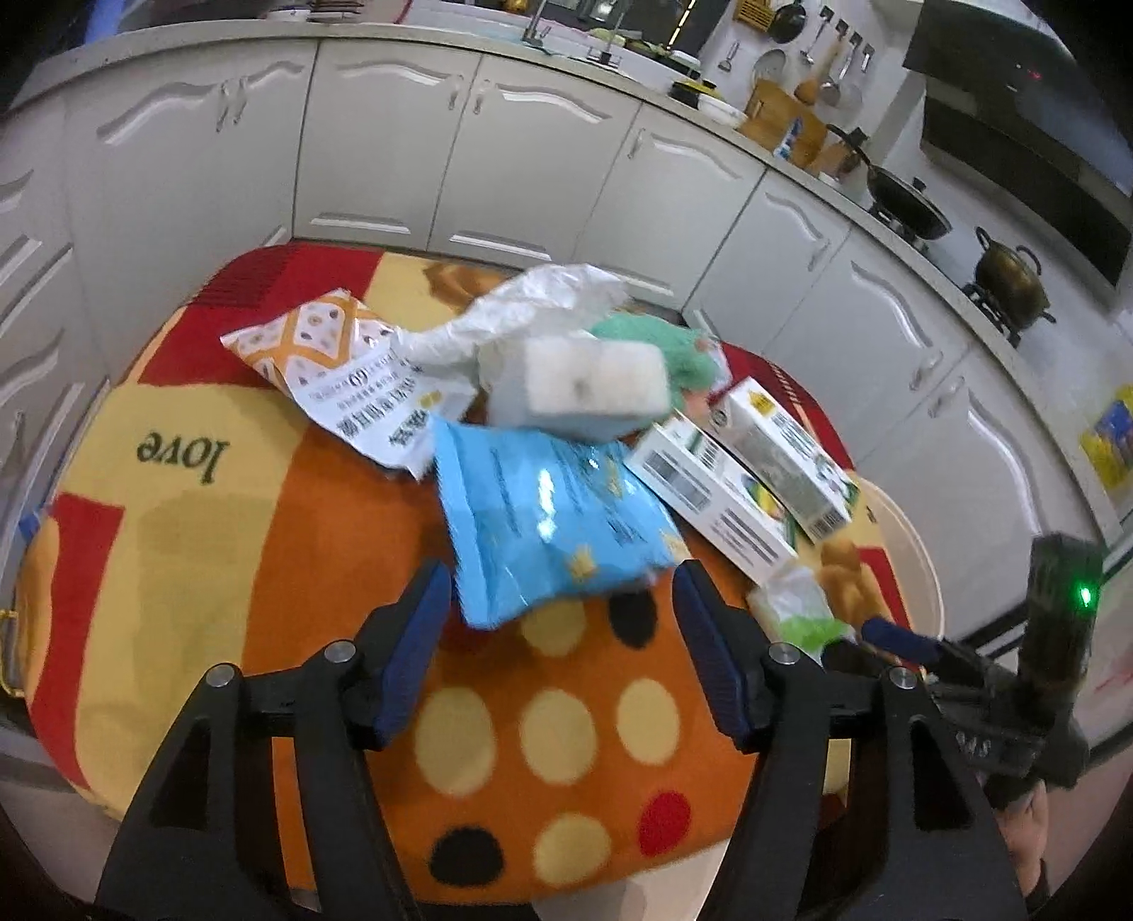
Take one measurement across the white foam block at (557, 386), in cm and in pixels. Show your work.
Physical size ≈ 6.6 cm
Edge pixels: (495, 381), (669, 397)
Size in pixels = √((669 − 495)² + (397 − 381)²) = 175 px
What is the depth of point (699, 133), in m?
0.97
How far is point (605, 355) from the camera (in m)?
0.15
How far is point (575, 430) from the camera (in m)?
0.17
